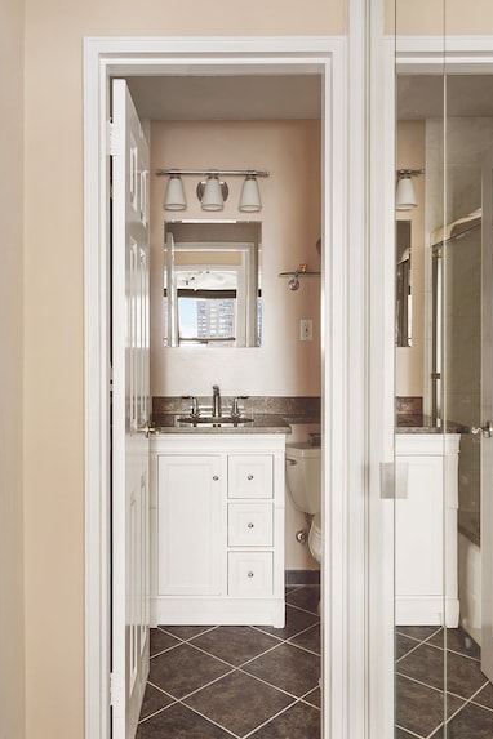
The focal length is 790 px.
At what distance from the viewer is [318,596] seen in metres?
4.42

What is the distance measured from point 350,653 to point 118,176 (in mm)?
1491

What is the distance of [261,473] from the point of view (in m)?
3.78

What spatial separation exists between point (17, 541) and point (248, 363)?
2.57 m

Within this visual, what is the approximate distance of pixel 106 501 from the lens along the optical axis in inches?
87.4

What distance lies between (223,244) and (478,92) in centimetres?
336

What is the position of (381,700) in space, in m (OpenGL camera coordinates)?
(0.33, -0.82, -1.92)

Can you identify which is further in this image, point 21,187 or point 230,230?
point 230,230

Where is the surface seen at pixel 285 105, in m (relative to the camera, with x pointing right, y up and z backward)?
(0.20, 1.37, -4.20)

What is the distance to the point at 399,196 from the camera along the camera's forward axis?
1777 millimetres

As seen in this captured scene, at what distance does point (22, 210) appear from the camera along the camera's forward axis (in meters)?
2.17

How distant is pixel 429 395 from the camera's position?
59.1 inches

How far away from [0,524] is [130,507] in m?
0.58

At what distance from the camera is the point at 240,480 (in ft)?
12.4

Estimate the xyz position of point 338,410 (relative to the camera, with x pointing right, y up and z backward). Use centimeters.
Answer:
(26, -12, -220)

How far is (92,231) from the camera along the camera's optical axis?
2188mm

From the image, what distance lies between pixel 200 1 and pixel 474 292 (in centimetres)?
142

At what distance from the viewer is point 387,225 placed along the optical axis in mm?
1904

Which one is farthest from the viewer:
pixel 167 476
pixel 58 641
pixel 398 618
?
pixel 167 476

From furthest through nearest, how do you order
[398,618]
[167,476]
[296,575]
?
[296,575]
[167,476]
[398,618]

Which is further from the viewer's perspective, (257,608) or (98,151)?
(257,608)

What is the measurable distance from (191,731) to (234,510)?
121 cm

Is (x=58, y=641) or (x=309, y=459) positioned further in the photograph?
(x=309, y=459)
